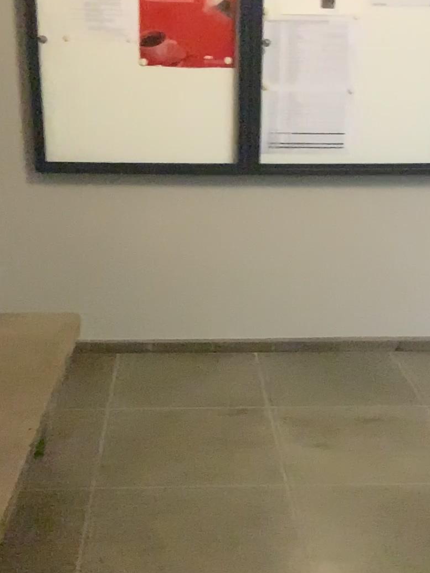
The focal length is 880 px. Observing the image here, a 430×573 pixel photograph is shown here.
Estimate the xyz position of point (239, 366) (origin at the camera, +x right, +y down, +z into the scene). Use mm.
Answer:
(114, 381, 4157)

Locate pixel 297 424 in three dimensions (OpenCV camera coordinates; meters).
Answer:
(0.33, 0.56, 3.53)

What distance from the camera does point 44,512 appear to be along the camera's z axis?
9.34ft

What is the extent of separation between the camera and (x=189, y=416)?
361cm

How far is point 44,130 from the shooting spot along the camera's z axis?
4071mm

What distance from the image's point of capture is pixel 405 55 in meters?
4.03

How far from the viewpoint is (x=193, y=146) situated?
4122mm

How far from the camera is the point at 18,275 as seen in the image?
4.25m

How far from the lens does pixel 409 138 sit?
4.15 meters

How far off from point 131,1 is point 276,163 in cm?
94

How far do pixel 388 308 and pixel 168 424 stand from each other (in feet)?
4.66

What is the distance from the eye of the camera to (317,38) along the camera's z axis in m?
4.01

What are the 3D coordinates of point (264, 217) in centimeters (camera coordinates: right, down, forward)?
(23, -32, 421)

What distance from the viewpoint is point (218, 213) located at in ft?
13.8
